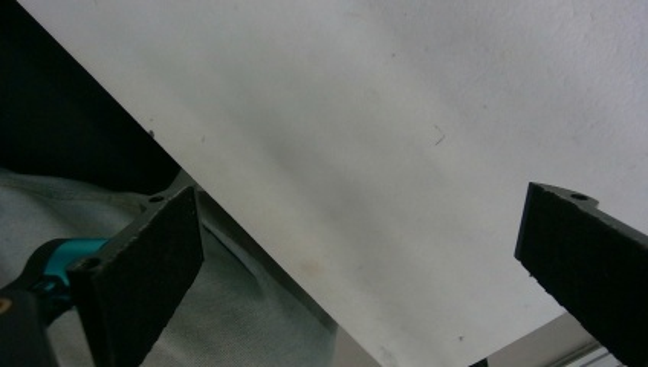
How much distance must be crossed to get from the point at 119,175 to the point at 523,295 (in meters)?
0.289

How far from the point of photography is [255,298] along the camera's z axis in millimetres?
190

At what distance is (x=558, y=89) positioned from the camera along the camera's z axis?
0.135m

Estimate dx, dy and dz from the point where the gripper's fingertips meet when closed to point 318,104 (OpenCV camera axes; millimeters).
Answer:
(-11, -42, 37)

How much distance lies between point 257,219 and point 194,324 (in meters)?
0.075

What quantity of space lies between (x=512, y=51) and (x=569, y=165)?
0.055 metres

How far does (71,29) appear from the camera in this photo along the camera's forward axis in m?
0.157

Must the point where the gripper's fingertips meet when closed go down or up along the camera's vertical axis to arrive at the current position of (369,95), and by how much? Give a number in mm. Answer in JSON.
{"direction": "up", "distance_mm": 45}

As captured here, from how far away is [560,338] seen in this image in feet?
0.540

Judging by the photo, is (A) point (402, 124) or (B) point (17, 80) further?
(B) point (17, 80)

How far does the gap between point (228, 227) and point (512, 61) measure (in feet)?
0.549

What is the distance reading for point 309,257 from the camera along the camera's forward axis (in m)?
0.167

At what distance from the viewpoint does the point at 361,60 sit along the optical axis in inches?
5.64

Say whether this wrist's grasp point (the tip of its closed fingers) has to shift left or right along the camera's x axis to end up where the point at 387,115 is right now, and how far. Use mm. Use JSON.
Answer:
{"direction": "right", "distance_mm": 19}

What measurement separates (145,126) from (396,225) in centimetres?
13.1

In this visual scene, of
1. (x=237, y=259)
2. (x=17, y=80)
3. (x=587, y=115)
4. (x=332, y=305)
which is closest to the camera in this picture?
(x=587, y=115)

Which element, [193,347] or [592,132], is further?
[193,347]

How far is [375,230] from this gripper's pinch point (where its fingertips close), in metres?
0.052

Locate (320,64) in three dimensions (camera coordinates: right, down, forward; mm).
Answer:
(-1, -52, 146)

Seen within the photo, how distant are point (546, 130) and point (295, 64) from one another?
0.111 meters

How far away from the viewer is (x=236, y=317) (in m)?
0.186

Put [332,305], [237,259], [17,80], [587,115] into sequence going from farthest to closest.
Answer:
1. [17,80]
2. [237,259]
3. [332,305]
4. [587,115]

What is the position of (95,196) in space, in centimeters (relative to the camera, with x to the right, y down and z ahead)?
(-17.5, 1.0, 25.4)

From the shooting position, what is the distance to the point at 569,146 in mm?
140

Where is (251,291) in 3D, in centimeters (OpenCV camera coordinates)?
(-4.1, 6.2, 19.1)

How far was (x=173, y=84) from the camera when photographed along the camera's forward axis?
0.156 meters
